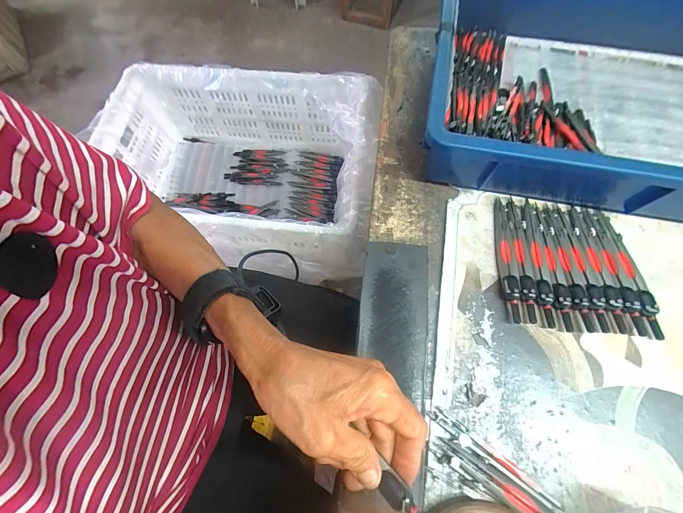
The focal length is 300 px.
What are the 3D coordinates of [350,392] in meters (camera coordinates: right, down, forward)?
(0.005, 0.076, 0.166)

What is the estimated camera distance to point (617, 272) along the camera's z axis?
11.02 inches

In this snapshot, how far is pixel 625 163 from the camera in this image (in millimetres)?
247

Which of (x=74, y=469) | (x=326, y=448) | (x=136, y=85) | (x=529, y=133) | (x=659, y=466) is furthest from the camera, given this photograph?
(x=136, y=85)

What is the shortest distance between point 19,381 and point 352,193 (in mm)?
407

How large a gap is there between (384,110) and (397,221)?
0.15m

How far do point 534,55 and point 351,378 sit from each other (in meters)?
0.46

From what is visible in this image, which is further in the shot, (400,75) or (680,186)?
(400,75)

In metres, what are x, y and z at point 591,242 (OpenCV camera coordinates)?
(0.245, -0.014, 0.294)

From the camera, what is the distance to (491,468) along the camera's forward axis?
0.733 feet

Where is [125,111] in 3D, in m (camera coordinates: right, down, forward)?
(-0.405, -0.273, 0.562)

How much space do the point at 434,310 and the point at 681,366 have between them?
210 mm

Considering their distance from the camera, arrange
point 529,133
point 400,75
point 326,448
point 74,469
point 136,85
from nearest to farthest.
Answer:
point 326,448
point 74,469
point 529,133
point 400,75
point 136,85

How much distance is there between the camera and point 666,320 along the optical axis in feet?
0.89

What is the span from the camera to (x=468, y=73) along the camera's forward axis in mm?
362

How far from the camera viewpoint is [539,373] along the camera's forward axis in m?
0.26

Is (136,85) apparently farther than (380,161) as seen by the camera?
Yes

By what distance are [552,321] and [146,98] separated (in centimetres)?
77.4

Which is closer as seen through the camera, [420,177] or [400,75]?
[420,177]

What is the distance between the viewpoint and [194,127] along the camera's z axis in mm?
707

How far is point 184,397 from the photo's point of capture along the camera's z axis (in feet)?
0.88

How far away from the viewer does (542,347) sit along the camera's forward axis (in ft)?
0.87

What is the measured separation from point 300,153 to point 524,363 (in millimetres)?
626
